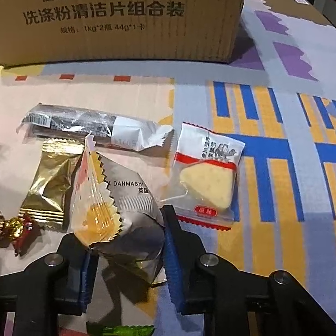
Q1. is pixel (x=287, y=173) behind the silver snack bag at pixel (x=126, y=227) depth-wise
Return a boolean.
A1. True

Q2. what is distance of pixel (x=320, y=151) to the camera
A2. 16.7 cm

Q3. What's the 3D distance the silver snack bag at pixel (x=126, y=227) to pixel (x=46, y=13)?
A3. 18.2 cm

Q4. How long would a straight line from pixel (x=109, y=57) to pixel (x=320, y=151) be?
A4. 19.2 cm

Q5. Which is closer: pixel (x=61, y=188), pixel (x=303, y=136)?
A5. Pixel (x=61, y=188)

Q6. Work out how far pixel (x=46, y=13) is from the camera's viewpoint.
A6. 15.6 cm

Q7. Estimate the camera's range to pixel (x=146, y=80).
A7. 19.5 cm

